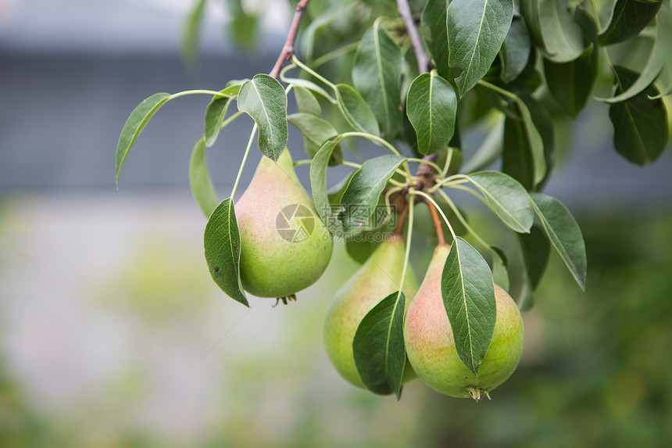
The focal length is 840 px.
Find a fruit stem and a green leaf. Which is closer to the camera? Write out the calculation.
Fruit stem: at (437, 223), depth: about 51.3 cm
Green leaf: at (469, 302), depth: about 44.0 cm
Comparison: 44.0 < 51.3
Answer: green leaf
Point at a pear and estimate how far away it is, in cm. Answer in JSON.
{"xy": [441, 340], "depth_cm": 45.5}
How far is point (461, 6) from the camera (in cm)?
45.9
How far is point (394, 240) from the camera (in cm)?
53.5
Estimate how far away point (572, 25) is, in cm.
52.9
